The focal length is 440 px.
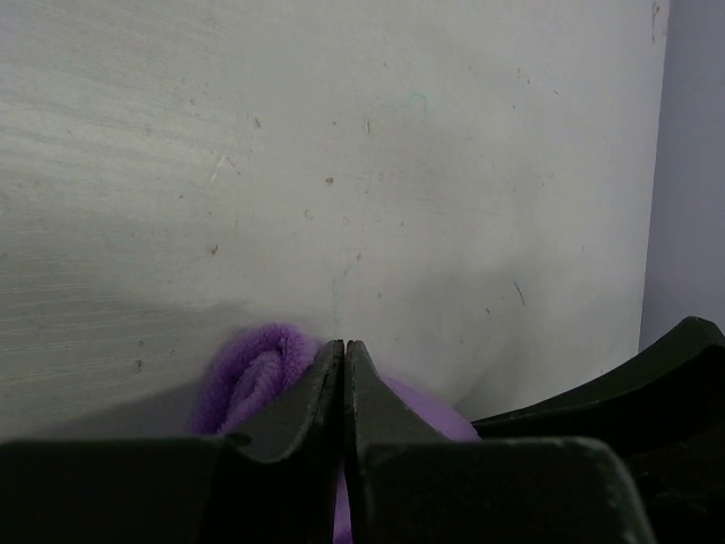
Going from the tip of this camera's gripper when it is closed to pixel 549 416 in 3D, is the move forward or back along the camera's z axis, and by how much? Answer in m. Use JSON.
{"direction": "forward", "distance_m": 0.045}

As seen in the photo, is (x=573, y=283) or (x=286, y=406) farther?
(x=573, y=283)

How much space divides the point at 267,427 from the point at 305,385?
24 millimetres

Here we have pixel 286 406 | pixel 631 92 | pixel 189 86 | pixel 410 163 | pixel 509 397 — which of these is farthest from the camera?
pixel 631 92

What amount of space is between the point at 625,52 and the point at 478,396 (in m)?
0.395

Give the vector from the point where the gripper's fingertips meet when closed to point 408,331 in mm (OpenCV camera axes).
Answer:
(25, 0, 49)

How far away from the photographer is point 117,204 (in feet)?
0.342

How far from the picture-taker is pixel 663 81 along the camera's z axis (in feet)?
2.095

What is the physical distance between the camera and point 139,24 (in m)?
0.104

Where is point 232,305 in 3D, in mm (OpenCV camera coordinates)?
(-40, 9, 130)

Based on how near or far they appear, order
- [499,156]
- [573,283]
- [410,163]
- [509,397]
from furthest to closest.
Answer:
[573,283] → [509,397] → [499,156] → [410,163]

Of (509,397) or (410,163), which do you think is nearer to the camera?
(410,163)

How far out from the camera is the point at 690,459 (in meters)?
0.153

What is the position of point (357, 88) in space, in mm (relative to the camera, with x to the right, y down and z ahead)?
(-5, -68, 161)

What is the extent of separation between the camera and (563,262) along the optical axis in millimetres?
346

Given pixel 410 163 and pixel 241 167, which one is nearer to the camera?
pixel 241 167

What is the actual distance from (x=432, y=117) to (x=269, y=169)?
0.093m

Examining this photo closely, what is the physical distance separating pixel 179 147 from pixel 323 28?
0.068m

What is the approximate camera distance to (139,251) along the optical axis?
0.358 feet

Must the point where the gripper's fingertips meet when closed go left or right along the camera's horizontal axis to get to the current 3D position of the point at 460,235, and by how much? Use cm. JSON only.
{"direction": "right", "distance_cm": 5.4}

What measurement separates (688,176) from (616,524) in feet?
2.482

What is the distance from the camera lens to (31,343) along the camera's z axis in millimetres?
94

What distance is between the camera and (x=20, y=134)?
0.294 ft

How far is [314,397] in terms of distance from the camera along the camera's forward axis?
95mm

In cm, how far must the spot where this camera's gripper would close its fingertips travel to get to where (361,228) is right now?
4.8

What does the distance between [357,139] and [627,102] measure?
0.418 m

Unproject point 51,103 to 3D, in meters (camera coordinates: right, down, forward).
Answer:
(-0.068, -0.037, 0.093)
